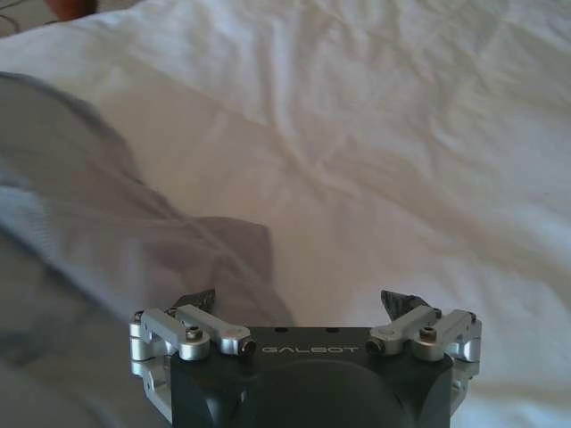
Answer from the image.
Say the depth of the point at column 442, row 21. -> approximately 63.6 centimeters
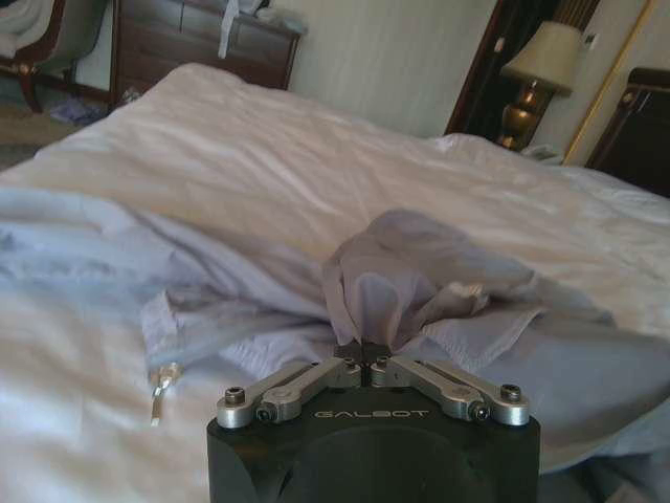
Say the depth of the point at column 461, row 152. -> approximately 170.7 centimeters
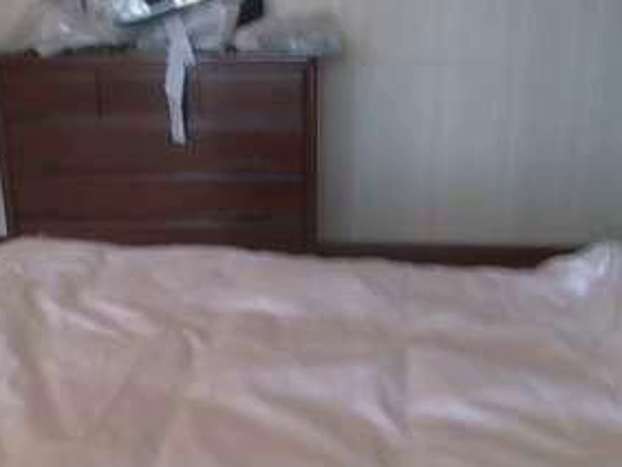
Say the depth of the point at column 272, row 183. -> approximately 311.4 centimeters
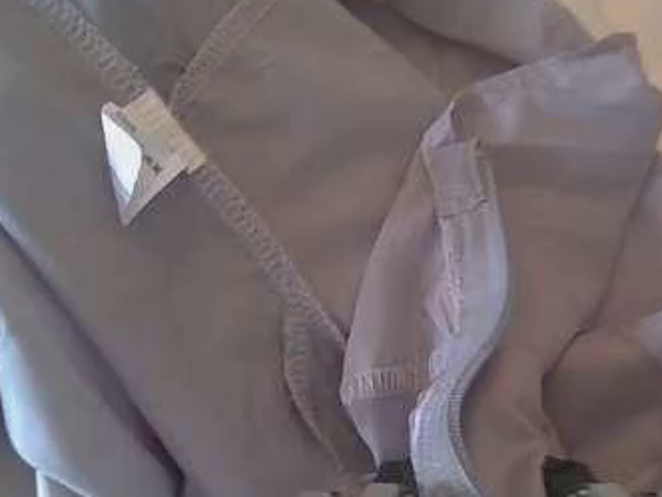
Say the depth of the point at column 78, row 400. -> approximately 20.7 centimeters
